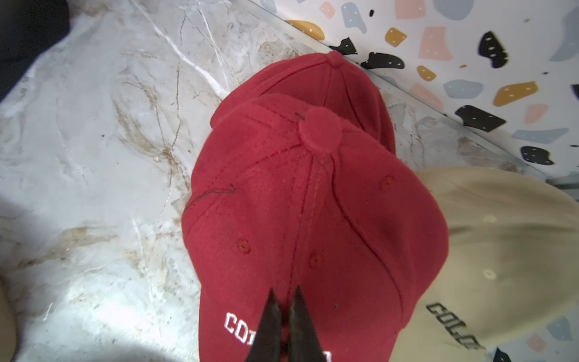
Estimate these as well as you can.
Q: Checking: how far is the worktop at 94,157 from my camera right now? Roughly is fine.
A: The camera is 23 cm from the worktop at 94,157.
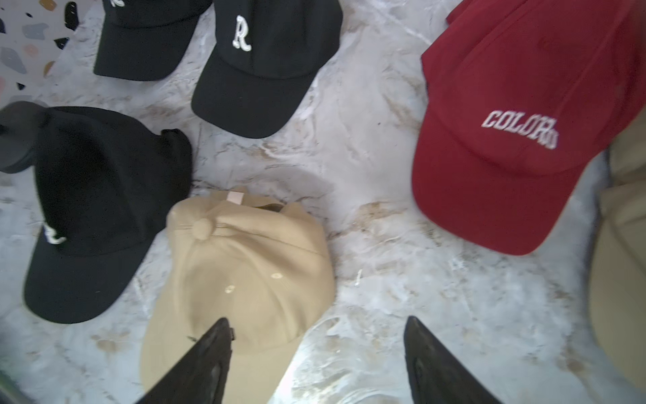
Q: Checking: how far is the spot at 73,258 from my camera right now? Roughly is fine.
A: The camera is 29 cm from the spot at 73,258.
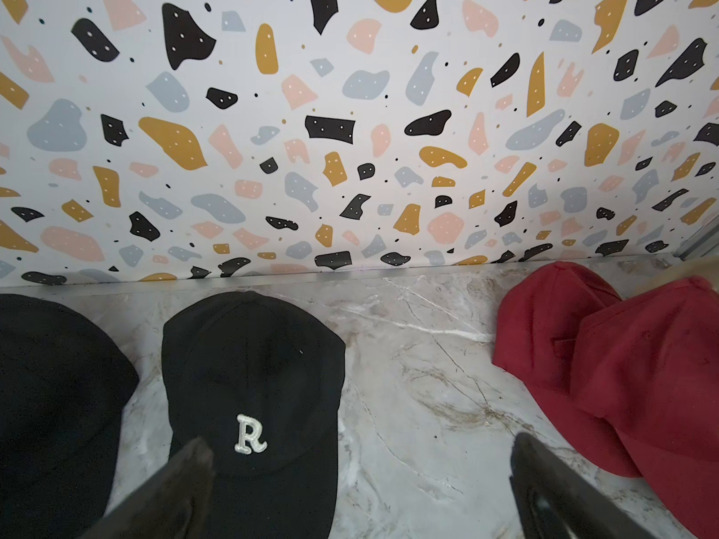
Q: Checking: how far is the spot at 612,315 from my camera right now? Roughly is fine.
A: The camera is 29 cm from the spot at 612,315.
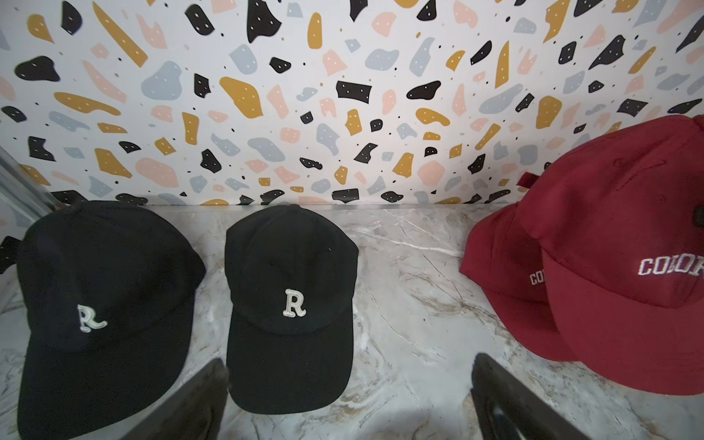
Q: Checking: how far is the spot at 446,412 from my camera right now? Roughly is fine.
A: The camera is 30 cm from the spot at 446,412.
